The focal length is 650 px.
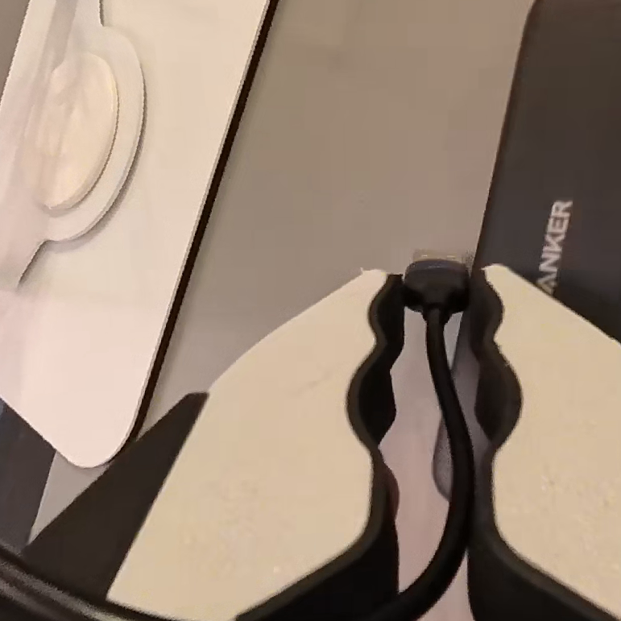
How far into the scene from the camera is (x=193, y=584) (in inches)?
2.76

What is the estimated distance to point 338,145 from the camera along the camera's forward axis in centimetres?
19.5

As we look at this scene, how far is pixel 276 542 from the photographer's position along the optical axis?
7.3 cm

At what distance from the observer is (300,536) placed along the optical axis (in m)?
0.073

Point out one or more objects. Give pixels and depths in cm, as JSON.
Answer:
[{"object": "hub", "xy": [589, 143], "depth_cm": 13.0}, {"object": "desk", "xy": [397, 26], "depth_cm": 18.6}]

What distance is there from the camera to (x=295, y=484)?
0.262 feet

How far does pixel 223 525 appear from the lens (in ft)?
0.249

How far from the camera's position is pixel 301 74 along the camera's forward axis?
0.688 feet

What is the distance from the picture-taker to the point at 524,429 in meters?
0.082
